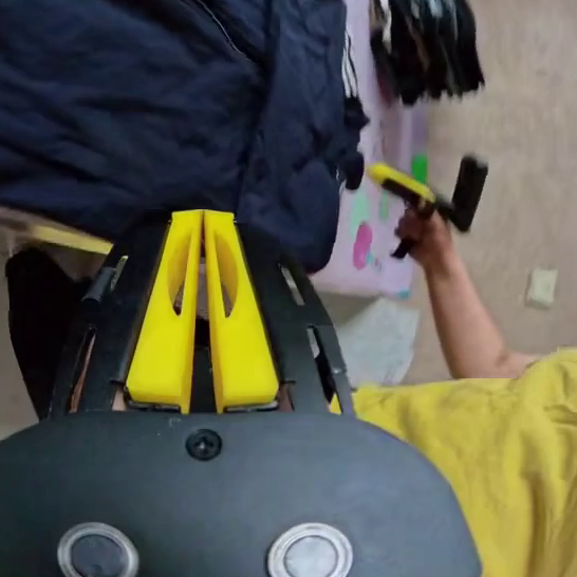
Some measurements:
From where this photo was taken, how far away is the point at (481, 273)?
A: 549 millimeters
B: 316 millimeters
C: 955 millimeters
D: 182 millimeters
C
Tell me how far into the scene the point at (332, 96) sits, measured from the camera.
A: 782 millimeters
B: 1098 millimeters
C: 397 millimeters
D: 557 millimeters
C
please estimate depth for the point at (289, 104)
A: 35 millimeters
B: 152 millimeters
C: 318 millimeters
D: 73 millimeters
C
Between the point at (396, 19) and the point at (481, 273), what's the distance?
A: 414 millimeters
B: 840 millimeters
B
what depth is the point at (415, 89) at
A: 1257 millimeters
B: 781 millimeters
B
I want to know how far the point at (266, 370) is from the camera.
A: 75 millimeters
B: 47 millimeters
A
